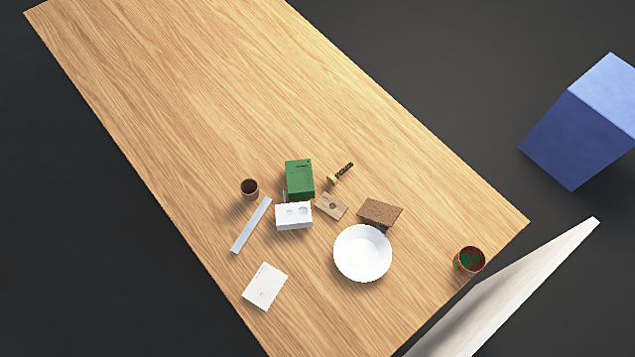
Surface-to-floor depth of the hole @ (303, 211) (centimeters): 0.6
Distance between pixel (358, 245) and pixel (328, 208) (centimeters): 13.3
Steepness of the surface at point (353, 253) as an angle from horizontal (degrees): 0
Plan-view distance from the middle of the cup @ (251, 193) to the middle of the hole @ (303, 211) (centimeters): 16.3
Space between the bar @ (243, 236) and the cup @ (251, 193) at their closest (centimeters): 1.6
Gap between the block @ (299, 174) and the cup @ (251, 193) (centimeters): 7.8
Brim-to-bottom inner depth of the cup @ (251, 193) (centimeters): 6.1
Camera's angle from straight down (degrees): 26
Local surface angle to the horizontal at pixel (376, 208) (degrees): 32
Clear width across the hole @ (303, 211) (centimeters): 2.7
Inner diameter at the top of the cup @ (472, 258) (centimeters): 6.7
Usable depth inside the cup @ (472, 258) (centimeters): 5.7
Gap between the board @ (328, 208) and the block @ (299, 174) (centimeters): 1.2
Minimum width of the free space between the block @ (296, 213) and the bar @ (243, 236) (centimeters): 2.1
